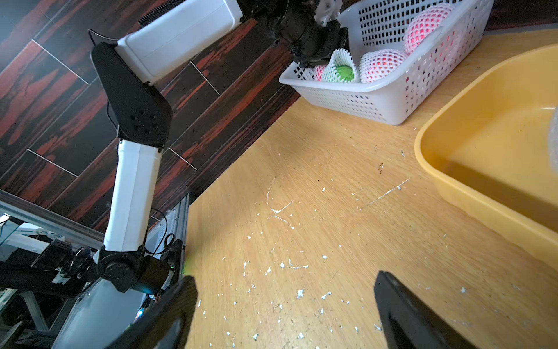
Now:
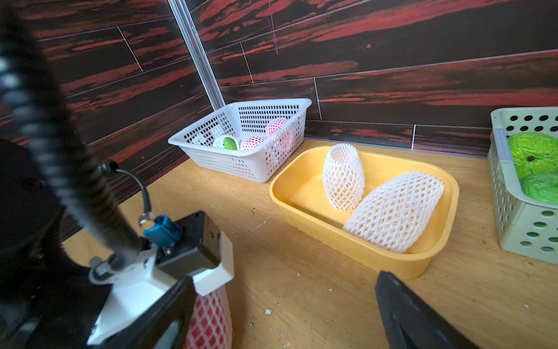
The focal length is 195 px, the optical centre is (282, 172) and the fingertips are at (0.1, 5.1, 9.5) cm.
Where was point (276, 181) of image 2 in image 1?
[428, 131]
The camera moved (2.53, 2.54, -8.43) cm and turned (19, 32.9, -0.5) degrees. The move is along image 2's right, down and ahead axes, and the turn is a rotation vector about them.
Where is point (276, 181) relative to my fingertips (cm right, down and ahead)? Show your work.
Same point in image 1: (428, 131)
Lens distortion: small, but non-square pixels can throw off triangulation
Depth by eye ≈ 34.6 cm
Right of the camera = (x − centre x) × depth / focal length = (276 − 282) × 34.6 / 195 = -1.1 cm
Down from the camera = (y − centre y) × depth / focal length = (181 − 172) × 34.6 / 195 = 1.6 cm
From the fingertips = (right, down, depth) − fingertips = (-1.1, 1.6, 34.6) − (0.1, 5.1, 9.5) = (-1.2, -3.5, 25.1) cm
If I closed now, would that point be between the fingertips? no
